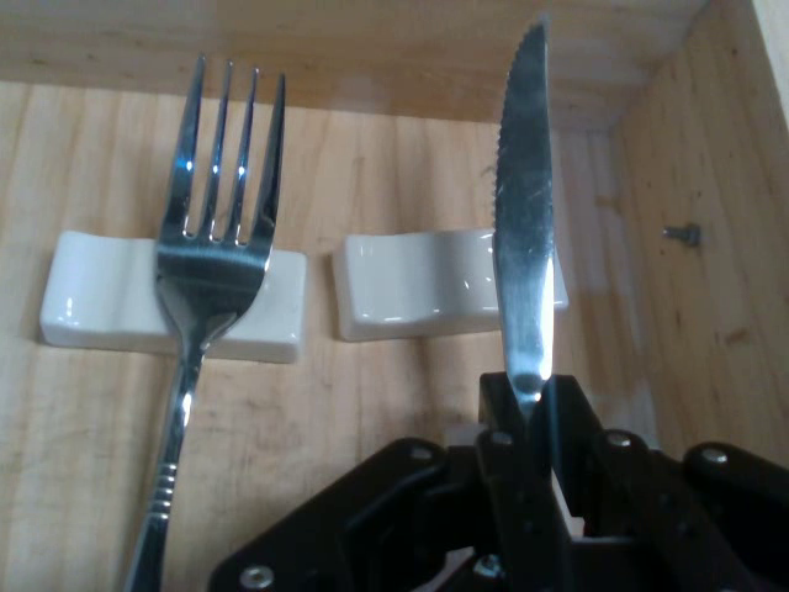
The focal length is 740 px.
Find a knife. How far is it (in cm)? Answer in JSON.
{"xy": [524, 185], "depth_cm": 17.9}
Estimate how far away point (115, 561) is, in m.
0.204
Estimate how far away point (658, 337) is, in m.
0.251
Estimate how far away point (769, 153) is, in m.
0.202
